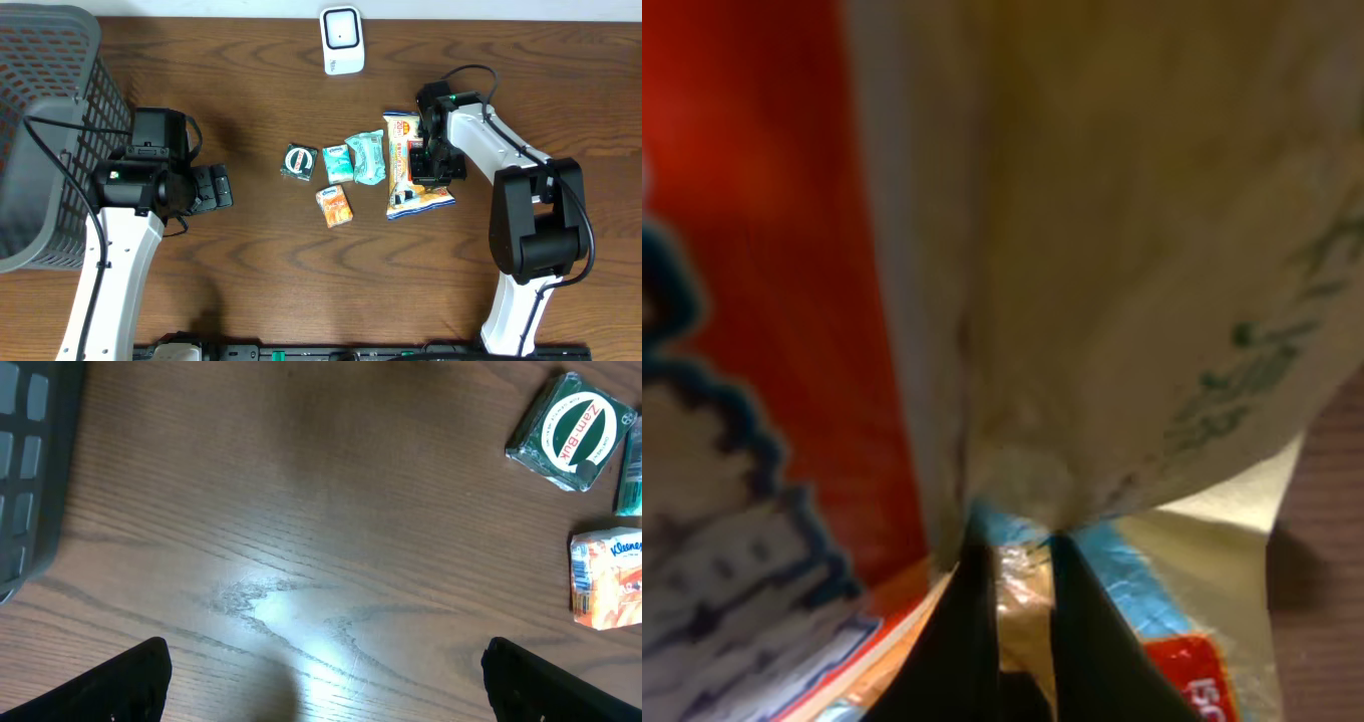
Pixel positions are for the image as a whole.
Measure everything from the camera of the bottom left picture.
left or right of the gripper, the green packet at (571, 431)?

Right

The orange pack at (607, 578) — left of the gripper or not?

No

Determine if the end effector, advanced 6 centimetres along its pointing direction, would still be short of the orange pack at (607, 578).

Yes

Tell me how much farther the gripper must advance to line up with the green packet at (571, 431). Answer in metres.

0.171 metres

